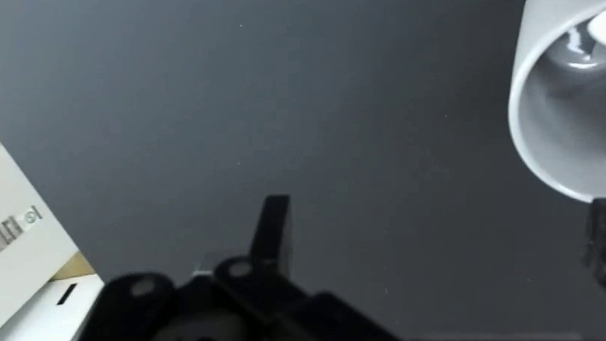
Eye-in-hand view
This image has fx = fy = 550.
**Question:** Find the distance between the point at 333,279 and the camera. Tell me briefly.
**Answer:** The depth is 469 mm.

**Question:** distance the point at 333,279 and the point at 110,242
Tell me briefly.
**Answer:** I'd say 221 mm.

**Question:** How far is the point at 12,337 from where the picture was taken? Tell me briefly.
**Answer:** Depth: 1861 mm.

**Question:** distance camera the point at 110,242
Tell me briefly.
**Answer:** About 535 mm from the camera.

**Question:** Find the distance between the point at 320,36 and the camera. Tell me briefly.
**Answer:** Looks like 356 mm.

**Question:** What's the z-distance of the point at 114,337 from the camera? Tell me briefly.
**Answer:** 97 mm from the camera.

